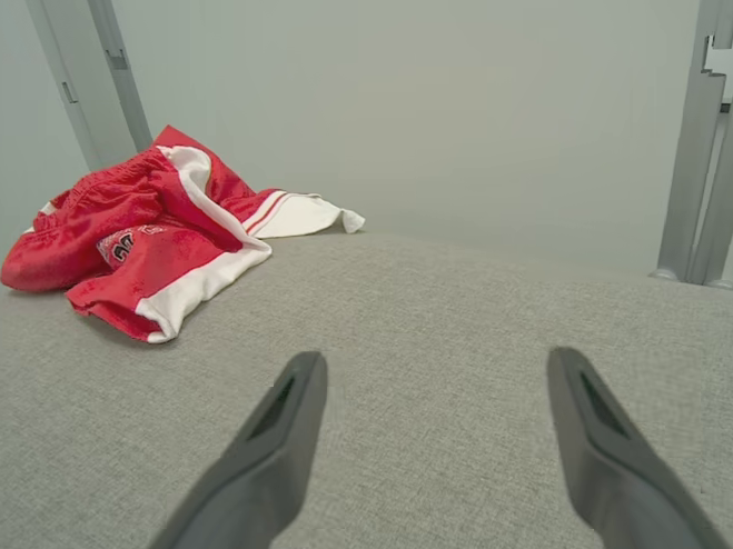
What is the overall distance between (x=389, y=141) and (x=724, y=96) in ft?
1.411

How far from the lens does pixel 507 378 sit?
0.287 m

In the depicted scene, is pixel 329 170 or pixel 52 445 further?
pixel 329 170

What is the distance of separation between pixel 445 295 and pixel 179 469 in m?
0.204

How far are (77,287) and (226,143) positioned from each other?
0.646 m

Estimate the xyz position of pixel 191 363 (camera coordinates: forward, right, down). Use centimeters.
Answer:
(34.2, -10.5, 5.5)

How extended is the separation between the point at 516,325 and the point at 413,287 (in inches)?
3.53

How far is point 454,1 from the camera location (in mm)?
683

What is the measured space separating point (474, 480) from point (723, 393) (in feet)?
0.454

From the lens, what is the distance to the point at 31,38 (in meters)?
0.997

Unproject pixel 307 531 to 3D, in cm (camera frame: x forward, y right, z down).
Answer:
(22.1, -2.4, 10.6)

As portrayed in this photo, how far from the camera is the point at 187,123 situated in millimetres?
1068

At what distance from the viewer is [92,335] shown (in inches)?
15.55

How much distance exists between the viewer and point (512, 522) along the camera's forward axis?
0.681 ft

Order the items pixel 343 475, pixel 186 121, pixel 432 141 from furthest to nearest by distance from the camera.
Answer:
pixel 186 121
pixel 432 141
pixel 343 475

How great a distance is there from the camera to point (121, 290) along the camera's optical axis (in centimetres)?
37.1

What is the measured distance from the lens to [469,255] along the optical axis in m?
0.458

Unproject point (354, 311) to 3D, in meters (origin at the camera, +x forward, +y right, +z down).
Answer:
(0.372, -0.007, 0.025)

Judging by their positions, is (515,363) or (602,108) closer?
(515,363)

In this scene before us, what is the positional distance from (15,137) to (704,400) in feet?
3.600

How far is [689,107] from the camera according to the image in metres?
0.574

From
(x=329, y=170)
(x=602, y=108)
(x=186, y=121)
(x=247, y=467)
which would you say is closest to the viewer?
(x=247, y=467)

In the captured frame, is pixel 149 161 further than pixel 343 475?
Yes
